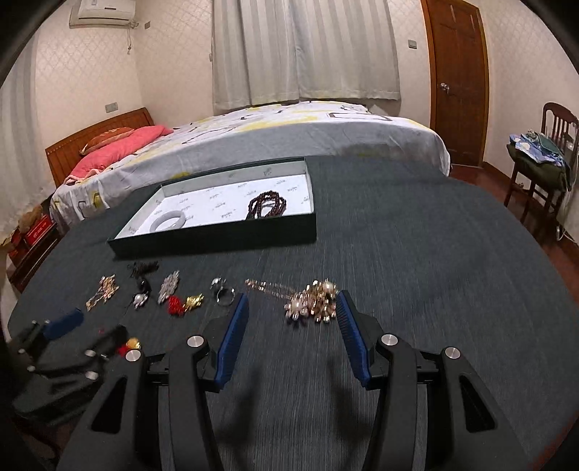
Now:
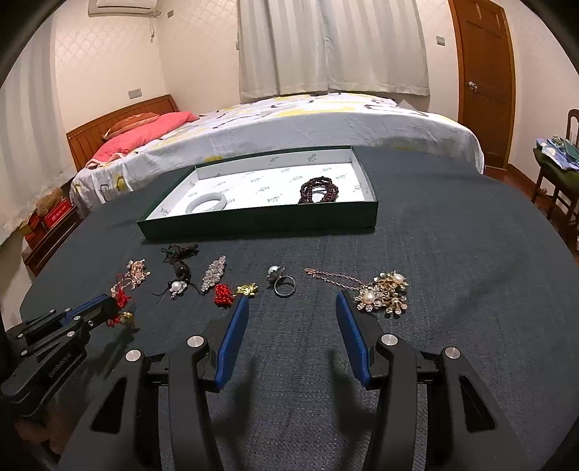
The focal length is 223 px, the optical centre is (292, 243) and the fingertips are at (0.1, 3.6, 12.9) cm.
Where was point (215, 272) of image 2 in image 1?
[170, 285]
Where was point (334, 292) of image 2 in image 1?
[269, 300]
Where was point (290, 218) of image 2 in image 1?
[238, 233]
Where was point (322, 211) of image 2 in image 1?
[265, 225]
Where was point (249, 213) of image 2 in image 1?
[203, 230]
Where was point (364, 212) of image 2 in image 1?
[304, 224]
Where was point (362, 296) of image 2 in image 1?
[290, 305]
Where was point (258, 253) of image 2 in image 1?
[208, 267]
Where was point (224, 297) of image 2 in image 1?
[174, 307]
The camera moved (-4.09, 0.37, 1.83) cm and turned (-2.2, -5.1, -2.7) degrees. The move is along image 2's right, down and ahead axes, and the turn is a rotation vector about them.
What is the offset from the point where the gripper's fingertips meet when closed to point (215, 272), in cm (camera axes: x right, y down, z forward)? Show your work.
Same point in image 1: (170, 285)
Lens distortion: too large to triangulate
Depth ≈ 21.1 cm
Right of the camera ≈ -7.7 cm
Down from the camera ≈ 2.9 cm
Offset = (right, down, depth) - fingertips = (-7.7, 2.9, 21.1) - (0.1, 3.6, 12.9) = (-7.8, -0.7, 8.2) cm
Would the fingertips close on that exact spot? no
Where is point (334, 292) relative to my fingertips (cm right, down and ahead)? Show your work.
Same point in image 1: (269, 300)
Lens distortion: too large to triangulate
Depth ≈ 18.2 cm
Right of the camera = (x - centre x) · depth / focal length = (334 - 292) · 18.2 / 223 = 3.4 cm
Down from the camera = (y - centre y) · depth / focal length = (292 - 243) · 18.2 / 223 = 4.0 cm
Offset = (right, down, depth) - fingertips = (3.4, 4.0, 18.2) - (0.1, 3.6, 12.9) = (3.3, 0.4, 5.3) cm
Would the fingertips close on that exact spot? no
